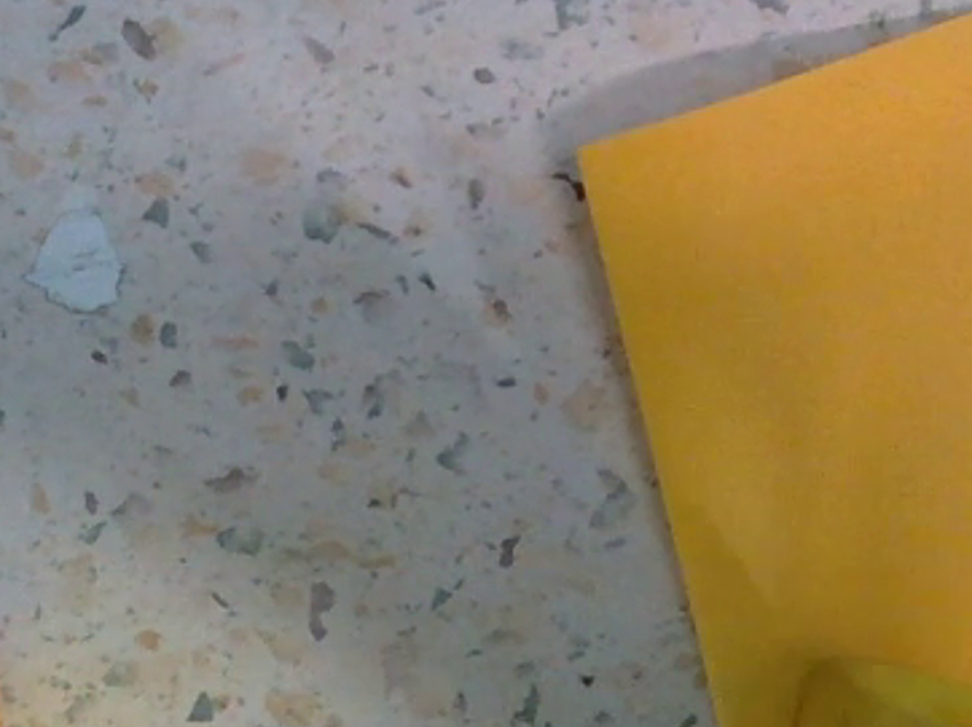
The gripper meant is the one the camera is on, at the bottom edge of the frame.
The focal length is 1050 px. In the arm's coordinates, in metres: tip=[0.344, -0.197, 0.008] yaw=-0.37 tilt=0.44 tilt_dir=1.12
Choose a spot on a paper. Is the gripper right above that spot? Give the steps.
Paper: pixel (925, 272)
Going straight down, the gripper lands at: (387, 714)
Gap right in the image ~ 0.046 m
Gap up in the image ~ 0.039 m
Image right, in the arm's axes = (cos(yaw), sin(yaw)) = (cos(-0.37), sin(-0.37)) = (0.932, -0.362)
Image up, in the arm's axes = (-sin(yaw), cos(yaw)) = (0.362, 0.932)
Move = gap right * image right + gap up * image up = 0.046 * (0.932, -0.362) + 0.039 * (0.362, 0.932) = (0.057, 0.020) m
New position = tip + move = (0.344, -0.197) + (0.057, 0.020) = (0.401, -0.177) m
Length of the move = sqrt(0.057**2 + 0.020**2) = 0.060 m
Lined up (within 0.02 m)? 0.060 >= 0.02, so no
